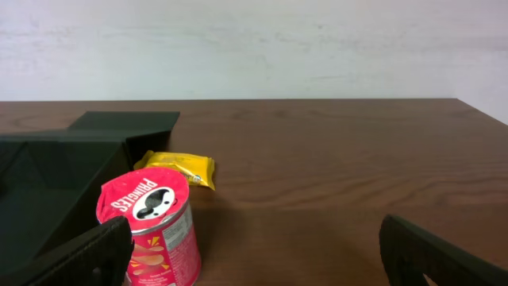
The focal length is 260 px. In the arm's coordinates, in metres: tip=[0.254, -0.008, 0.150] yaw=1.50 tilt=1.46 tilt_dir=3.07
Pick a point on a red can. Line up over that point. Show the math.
Red can: at (145, 195)
Where the gripper would land: below the image
Gap right in the image ≈ -0.084 m
Gap up in the image ≈ 0.087 m
Image right, in the arm's axes = (cos(yaw), sin(yaw)) = (cos(1.50), sin(1.50)) = (0.071, 0.997)
Image up, in the arm's axes = (-sin(yaw), cos(yaw)) = (-0.997, 0.071)
Move = gap right * image right + gap up * image up = -0.084 * (0.071, 0.997) + 0.087 * (-0.997, 0.071) = (-0.093, -0.078) m
Target = tip + move = (0.254, -0.008) + (-0.093, -0.078) = (0.161, -0.086) m
Length of the move = sqrt((-0.093)^2 + (-0.078)^2) = 0.121 m
Lined up before the move (within 0.02 m)? 0.121 >= 0.02, so no
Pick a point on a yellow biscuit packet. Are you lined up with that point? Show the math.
Yellow biscuit packet: at (194, 166)
Where the gripper would land: below the image
Gap right in the image ≈ -0.081 m
Gap up in the image ≈ 0.221 m
Image right, in the arm's axes = (cos(yaw), sin(yaw)) = (cos(1.50), sin(1.50)) = (0.071, 0.997)
Image up, in the arm's axes = (-sin(yaw), cos(yaw)) = (-0.997, 0.071)
Move = gap right * image right + gap up * image up = -0.081 * (0.071, 0.997) + 0.221 * (-0.997, 0.071) = (-0.226, -0.065) m
Target = tip + move = (0.254, -0.008) + (-0.226, -0.065) = (0.028, -0.073) m
Length of the move = sqrt((-0.226)^2 + (-0.065)^2) = 0.235 m
Lined up (within 0.02 m)? 0.235 >= 0.02, so no
